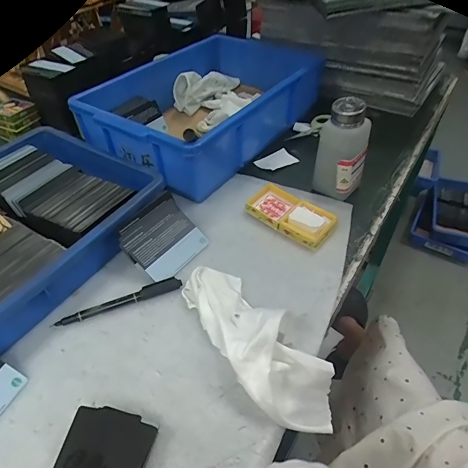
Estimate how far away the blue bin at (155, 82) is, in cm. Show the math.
Edge pixels: (108, 153), (323, 58)
Actual size ≈ 38.3 cm
Size in pixels = sqrt((323 - 108)^2 + (153 - 58)^2) = 235 px
Focal length ≈ 360 px
Distance = focal length * actual size / size in pixels = 360 * 38.3 / 235 = 58.7 cm
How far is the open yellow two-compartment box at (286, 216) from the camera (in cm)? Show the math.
Edge pixels: (252, 196), (329, 235)
Actual size ≈ 11.2 cm
Size in pixels = sqrt((329 - 252)^2 + (235 - 196)^2) = 86 px
Distance = focal length * actual size / size in pixels = 360 * 11.2 / 86 = 46.9 cm
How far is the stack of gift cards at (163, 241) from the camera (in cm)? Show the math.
Edge pixels: (134, 264), (186, 217)
Actual size ≈ 8.1 cm
Size in pixels = sqrt((186 - 134)^2 + (264 - 217)^2) = 70 px
Distance = focal length * actual size / size in pixels = 360 * 8.1 / 70 = 41.7 cm
